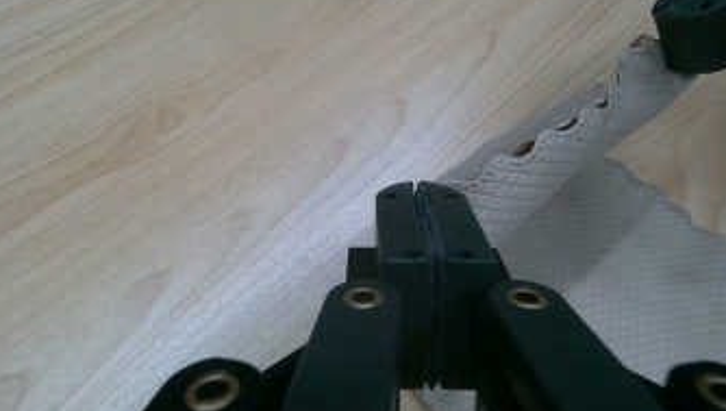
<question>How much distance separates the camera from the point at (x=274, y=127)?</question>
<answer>approximately 0.197 metres</answer>
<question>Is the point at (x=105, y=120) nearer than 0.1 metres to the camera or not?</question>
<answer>no</answer>
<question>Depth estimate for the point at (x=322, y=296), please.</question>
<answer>approximately 0.165 metres</answer>
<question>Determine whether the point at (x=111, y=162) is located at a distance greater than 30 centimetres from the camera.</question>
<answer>no</answer>
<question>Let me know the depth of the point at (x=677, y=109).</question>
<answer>approximately 0.209 metres</answer>
